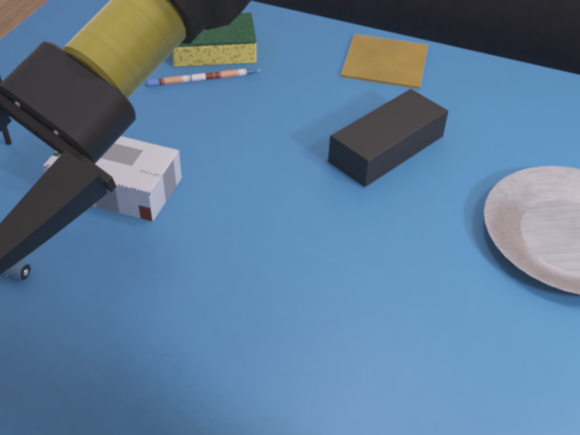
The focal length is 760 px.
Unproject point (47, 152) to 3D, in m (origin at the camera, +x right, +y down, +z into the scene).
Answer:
(-0.281, -0.075, 0.878)

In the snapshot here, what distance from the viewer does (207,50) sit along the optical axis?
99.6 centimetres

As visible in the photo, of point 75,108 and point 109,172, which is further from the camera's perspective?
point 109,172

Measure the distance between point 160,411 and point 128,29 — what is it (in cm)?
31.9

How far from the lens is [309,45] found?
1.056 metres

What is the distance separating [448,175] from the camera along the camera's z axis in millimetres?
868

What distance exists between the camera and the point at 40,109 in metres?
0.498

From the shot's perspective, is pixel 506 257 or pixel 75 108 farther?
pixel 506 257

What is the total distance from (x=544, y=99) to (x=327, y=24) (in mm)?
325

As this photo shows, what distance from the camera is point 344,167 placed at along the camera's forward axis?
86.1 cm

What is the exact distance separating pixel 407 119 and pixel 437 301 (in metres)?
0.241

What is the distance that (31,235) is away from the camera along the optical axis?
0.481 m

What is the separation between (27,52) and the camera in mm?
1024

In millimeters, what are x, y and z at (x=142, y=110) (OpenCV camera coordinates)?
(-183, -132, 939)

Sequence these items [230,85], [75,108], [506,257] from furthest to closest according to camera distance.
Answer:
[230,85] → [506,257] → [75,108]

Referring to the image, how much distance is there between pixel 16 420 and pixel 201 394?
154mm

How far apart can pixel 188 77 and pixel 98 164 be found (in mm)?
228

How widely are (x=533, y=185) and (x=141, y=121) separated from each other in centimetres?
46.7

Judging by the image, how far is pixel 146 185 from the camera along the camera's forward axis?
78.1 cm

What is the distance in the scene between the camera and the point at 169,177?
81.6cm

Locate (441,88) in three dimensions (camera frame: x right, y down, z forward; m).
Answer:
(0.199, -0.169, 0.992)

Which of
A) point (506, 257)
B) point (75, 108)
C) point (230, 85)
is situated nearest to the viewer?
point (75, 108)

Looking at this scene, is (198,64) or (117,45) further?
(198,64)
